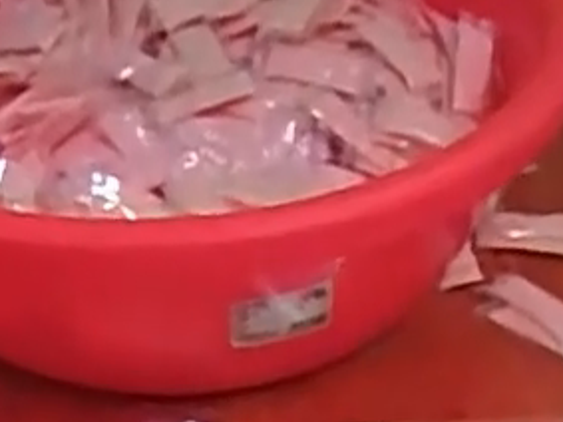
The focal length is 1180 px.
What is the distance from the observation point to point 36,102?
47.2 cm

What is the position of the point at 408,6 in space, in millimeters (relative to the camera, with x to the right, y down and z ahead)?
(56, -91, 546)

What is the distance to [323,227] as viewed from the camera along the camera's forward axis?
1.193 ft

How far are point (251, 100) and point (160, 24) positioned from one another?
0.064 meters

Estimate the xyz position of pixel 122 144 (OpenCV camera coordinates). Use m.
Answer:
(-0.064, -0.027, 0.473)

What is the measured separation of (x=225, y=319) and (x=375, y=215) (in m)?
0.068

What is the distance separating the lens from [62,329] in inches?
16.20

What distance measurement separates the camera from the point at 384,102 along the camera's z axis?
492mm

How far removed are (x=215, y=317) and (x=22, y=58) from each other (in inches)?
6.77

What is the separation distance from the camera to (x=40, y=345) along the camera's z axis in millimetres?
425

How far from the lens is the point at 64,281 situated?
1.247ft

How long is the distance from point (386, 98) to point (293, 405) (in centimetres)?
13.5

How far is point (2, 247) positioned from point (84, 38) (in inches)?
6.79

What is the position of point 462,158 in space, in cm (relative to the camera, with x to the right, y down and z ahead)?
(5.7, -1.6, 38.2)

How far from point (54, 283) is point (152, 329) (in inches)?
1.59

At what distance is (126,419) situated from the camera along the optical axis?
16.89 inches

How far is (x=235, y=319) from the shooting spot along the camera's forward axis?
1.328 ft

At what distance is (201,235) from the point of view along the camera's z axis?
357 mm
